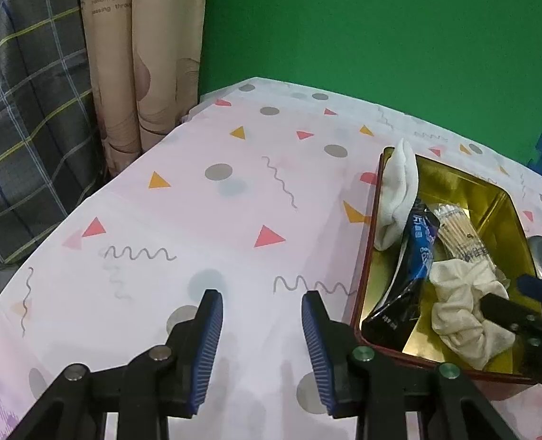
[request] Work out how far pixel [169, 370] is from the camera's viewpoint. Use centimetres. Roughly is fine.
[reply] Roughly 7 cm.
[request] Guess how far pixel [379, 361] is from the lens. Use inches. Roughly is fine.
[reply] Roughly 3 in.
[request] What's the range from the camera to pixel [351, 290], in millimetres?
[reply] Roughly 229 mm.
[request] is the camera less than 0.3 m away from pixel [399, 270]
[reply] Yes.
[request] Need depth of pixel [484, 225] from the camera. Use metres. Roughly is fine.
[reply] Roughly 0.30 m.
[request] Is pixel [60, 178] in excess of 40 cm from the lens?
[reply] Yes.
